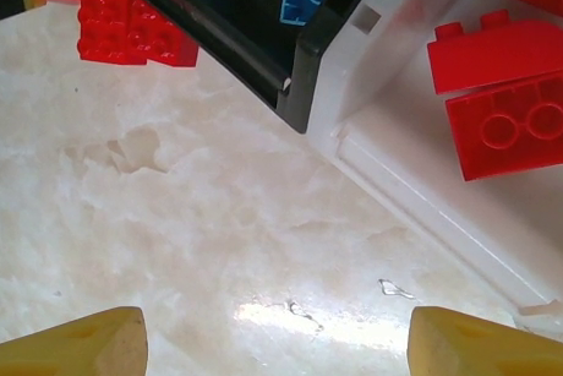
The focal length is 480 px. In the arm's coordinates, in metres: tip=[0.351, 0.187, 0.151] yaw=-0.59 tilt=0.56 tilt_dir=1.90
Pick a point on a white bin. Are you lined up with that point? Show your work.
White bin: at (433, 205)
Spot straight below the gripper: (394, 209)
Error right in the picture ~ 0.015 m
Error up in the picture ~ 0.004 m
Picture right, in the arm's axes = (cos(yaw), sin(yaw)) = (cos(-0.59), sin(-0.59)) = (0.831, -0.556)
Picture up, in the arm's axes = (-sin(yaw), cos(yaw)) = (0.556, 0.831)
Move = error right * picture right + error up * picture up = 0.015 * (0.831, -0.556) + 0.004 * (0.556, 0.831) = (0.015, -0.005) m
Goal = tip + move = (0.351, 0.187) + (0.015, -0.005) = (0.366, 0.182) m
Length of the move = sqrt(0.015**2 + (-0.005)**2) = 0.016 m
Lined up (within 0.02 m)? 0.016 < 0.02, so yes
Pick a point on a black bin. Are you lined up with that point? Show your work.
Black bin: at (239, 33)
Spot straight below the gripper: (394, 209)
Error right in the picture ~ -0.061 m
Error up in the picture ~ 0.068 m
Picture right, in the arm's axes = (cos(yaw), sin(yaw)) = (cos(-0.59), sin(-0.59)) = (0.831, -0.556)
Picture up, in the arm's axes = (-sin(yaw), cos(yaw)) = (0.556, 0.831)
Move = error right * picture right + error up * picture up = -0.061 * (0.831, -0.556) + 0.068 * (0.556, 0.831) = (-0.013, 0.090) m
Goal = tip + move = (0.351, 0.187) + (-0.013, 0.090) = (0.338, 0.277) m
Length of the move = sqrt((-0.013)**2 + 0.090**2) = 0.091 m
Lined up (within 0.02 m)? 0.091 >= 0.02, so no
